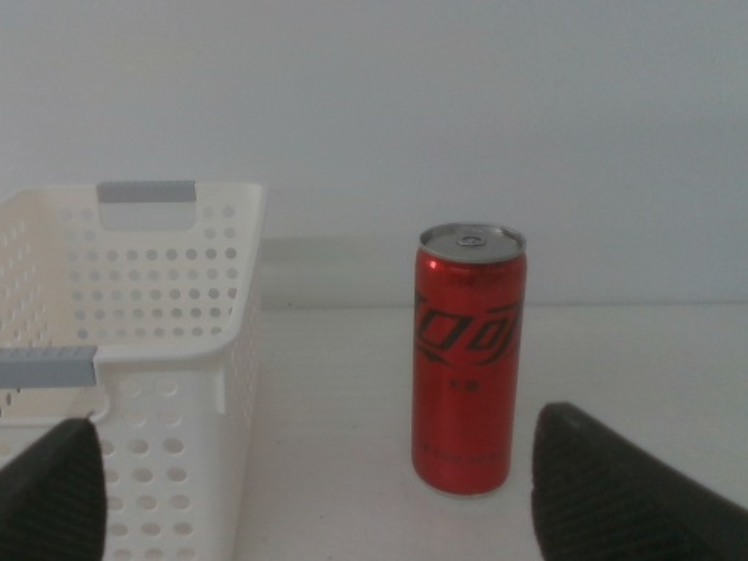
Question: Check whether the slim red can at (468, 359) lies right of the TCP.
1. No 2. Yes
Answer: 2.

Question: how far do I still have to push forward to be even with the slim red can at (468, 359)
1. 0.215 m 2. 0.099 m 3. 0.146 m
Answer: 1.

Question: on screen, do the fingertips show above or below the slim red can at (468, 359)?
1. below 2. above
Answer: 1.

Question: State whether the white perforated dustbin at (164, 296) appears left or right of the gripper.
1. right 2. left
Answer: 2.

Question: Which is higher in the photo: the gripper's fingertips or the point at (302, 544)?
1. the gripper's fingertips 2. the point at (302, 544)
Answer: 1.

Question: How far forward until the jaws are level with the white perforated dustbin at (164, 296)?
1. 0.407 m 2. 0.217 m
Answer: 1.

